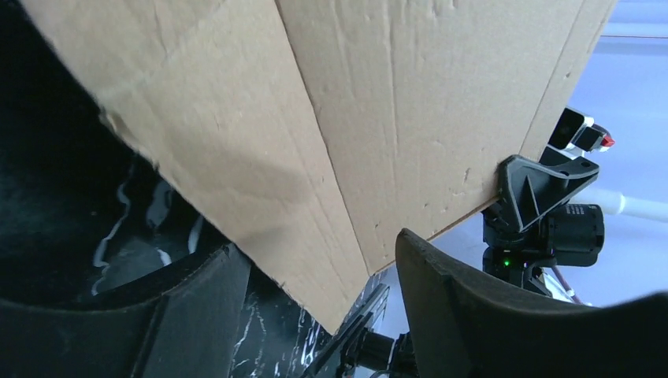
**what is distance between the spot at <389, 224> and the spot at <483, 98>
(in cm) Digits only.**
9.5

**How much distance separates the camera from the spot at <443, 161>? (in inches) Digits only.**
8.4

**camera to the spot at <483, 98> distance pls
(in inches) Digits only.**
7.5

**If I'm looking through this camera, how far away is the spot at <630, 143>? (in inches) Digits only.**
28.0

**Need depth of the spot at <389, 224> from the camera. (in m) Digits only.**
0.229

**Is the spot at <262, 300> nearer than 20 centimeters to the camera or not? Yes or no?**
no

